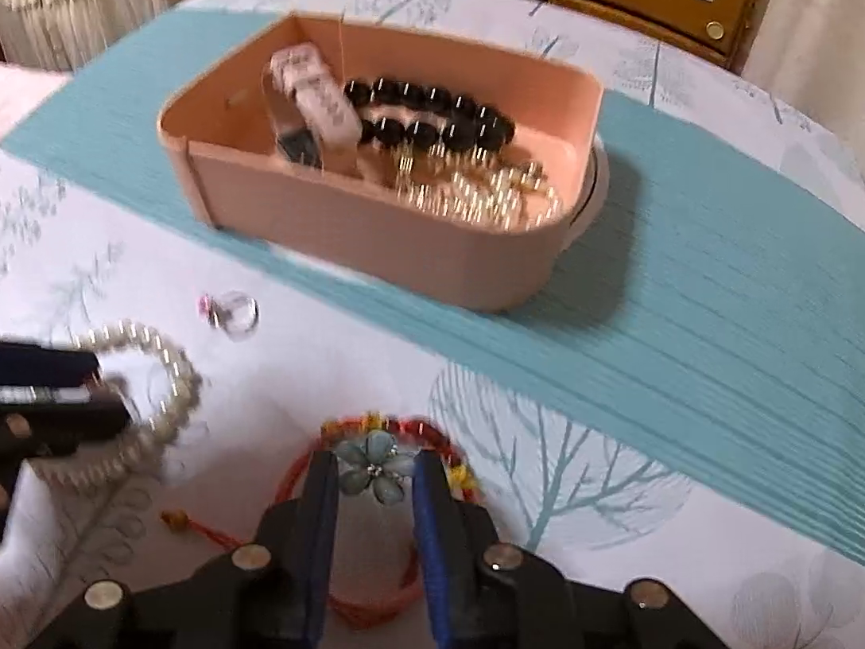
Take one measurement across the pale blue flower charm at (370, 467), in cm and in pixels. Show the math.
Actual span ~ 1.9 cm
Edge pixels: (365, 489), (381, 429)
Span in pixels = sqrt((381 - 365)**2 + (489 - 429)**2) = 62 px
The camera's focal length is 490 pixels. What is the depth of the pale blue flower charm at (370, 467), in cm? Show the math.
Distance = focal length * actual span / span in pixels = 490 * 1.9 / 62 = 15.0 cm
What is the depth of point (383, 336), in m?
0.18
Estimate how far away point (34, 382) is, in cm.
14.2
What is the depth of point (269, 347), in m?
0.18
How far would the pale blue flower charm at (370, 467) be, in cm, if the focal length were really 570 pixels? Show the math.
Distance = focal length * actual span / span in pixels = 570 * 1.9 / 62 = 17.5 cm
